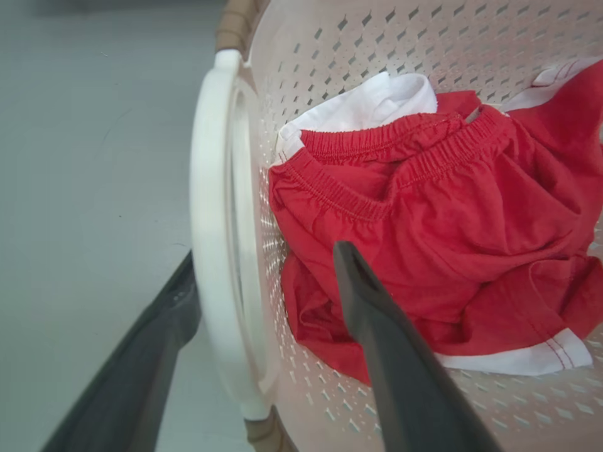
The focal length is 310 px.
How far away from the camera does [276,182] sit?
20.3cm

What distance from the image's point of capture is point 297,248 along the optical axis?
20.6 centimetres

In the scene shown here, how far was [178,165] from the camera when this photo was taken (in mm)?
257

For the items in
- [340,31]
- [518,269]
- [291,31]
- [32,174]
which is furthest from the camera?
[32,174]

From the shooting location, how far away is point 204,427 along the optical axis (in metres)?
0.245

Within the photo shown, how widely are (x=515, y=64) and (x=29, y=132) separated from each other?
378 mm

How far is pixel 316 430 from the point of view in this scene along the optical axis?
0.145 metres

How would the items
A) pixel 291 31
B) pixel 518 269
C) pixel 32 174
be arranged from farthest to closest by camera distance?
pixel 32 174 > pixel 518 269 > pixel 291 31

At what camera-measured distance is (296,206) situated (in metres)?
0.198

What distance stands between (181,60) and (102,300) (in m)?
0.218

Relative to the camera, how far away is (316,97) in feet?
0.675

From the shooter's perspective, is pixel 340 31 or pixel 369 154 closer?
pixel 340 31

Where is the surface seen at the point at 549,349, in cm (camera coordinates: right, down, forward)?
(16.1, 8.0, 20.2)

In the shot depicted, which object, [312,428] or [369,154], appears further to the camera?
[369,154]

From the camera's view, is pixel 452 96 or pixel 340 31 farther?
pixel 452 96

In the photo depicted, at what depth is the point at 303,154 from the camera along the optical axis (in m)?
0.195

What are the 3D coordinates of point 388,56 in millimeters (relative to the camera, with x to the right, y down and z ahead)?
(54, -105, 198)

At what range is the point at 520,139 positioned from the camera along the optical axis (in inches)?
8.57

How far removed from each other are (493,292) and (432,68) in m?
0.158

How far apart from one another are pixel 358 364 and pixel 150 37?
31.1 cm

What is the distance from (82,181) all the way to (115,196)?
0.031 meters

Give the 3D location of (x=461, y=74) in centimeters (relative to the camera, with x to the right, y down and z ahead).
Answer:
(11.0, -10.5, 22.2)

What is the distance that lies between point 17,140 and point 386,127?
302 mm
